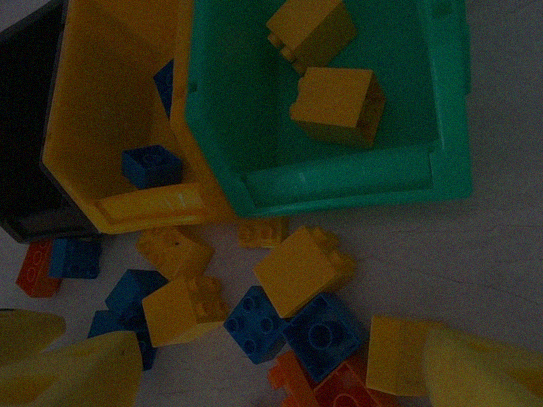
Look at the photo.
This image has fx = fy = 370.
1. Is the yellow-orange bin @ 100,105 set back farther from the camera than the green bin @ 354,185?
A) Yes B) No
A
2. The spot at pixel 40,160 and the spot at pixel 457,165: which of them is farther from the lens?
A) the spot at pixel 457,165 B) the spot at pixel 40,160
B
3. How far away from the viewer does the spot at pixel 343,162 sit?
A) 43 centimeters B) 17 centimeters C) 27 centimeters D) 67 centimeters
B
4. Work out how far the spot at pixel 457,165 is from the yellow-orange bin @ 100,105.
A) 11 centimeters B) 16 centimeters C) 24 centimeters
C
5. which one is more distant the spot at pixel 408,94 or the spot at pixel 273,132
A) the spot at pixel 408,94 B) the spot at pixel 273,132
B
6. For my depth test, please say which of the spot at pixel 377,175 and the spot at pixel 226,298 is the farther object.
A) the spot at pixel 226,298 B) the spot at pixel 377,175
A
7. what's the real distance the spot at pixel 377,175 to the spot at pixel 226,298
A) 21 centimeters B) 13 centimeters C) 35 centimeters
B
